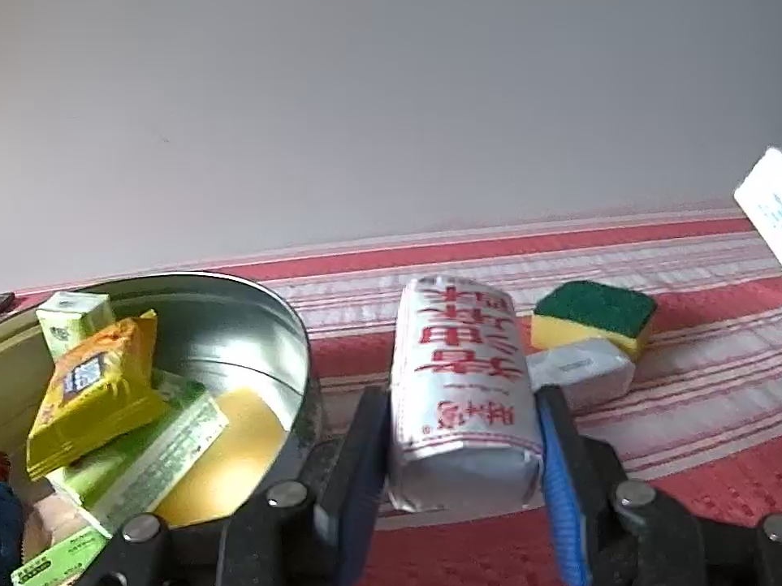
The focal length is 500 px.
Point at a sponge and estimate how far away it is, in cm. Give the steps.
Location: (577, 311)
Endpoints: (534, 311), (648, 324)
Apparent span = √((648 − 534)² + (324 − 311)²) = 115 px
Actual span ≈ 6.9 cm
Depth = focal length × actual span / apparent span = 500 × 6.9 / 115 = 30.0 cm
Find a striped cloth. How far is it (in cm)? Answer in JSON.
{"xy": [740, 417], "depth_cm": 22.4}
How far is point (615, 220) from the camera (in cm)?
53.8
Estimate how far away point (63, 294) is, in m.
0.211
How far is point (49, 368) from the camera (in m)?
0.214
